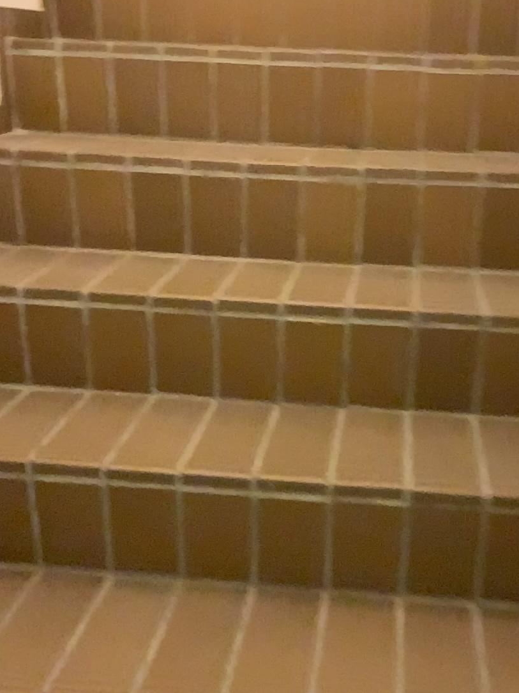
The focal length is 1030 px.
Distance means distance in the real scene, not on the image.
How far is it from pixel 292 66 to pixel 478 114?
1.26 feet

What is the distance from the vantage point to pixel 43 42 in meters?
2.13

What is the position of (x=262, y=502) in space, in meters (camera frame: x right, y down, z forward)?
(0.00, 0.21, 1.39)

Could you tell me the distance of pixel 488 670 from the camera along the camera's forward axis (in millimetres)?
1295

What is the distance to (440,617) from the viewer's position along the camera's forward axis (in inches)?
55.5

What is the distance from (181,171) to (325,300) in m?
0.41

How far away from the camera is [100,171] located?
73.8 inches

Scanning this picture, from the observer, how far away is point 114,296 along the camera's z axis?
1.67 metres

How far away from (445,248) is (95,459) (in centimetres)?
75

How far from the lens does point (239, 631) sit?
1.36 meters

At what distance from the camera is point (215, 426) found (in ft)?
5.19

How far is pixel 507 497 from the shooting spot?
4.45 ft

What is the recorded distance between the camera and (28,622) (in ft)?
4.52

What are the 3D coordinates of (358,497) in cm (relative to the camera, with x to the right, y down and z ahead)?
(13, 20, 138)

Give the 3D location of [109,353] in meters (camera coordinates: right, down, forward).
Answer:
(-0.24, 0.01, 1.67)

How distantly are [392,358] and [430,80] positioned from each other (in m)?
0.71
